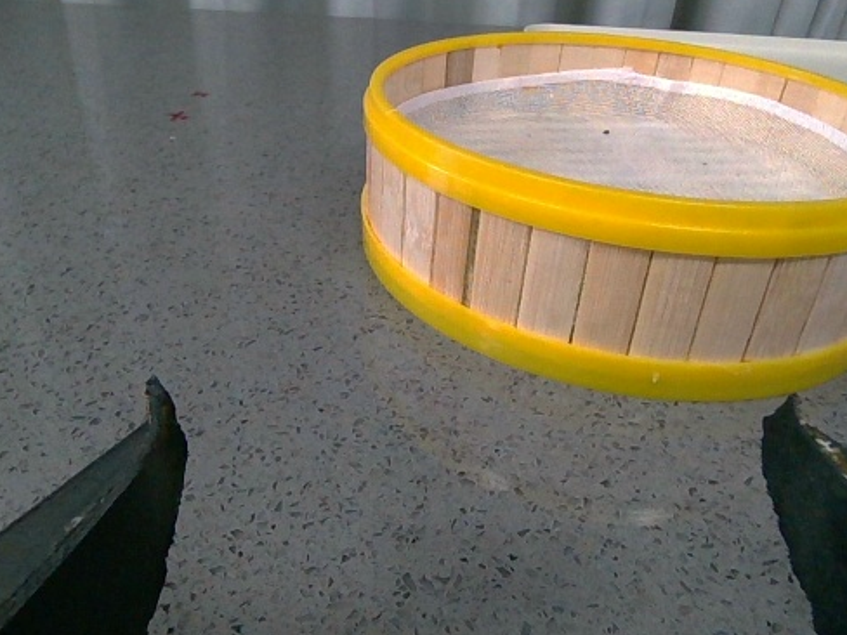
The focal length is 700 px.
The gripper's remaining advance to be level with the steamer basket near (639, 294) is 9.7 centimeters.
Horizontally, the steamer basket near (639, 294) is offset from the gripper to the right.
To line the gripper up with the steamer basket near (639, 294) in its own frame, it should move 6.0 centimeters right and 3.2 centimeters down.
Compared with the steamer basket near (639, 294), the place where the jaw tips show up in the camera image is lower.
